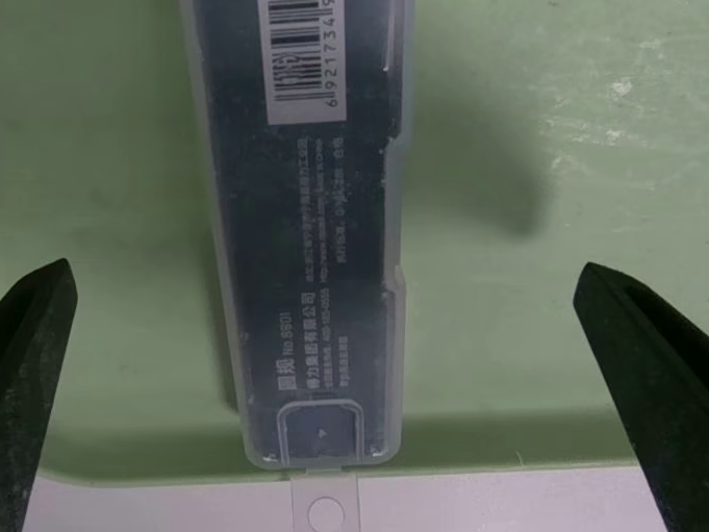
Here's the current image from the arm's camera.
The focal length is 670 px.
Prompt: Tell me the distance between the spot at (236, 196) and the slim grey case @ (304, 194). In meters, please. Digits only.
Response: 0.012

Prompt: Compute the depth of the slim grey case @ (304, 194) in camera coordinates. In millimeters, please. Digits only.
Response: 119

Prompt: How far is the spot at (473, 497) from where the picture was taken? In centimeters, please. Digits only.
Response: 18.9

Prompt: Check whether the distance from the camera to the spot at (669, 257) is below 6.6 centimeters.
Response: nope

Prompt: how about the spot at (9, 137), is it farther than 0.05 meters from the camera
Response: yep

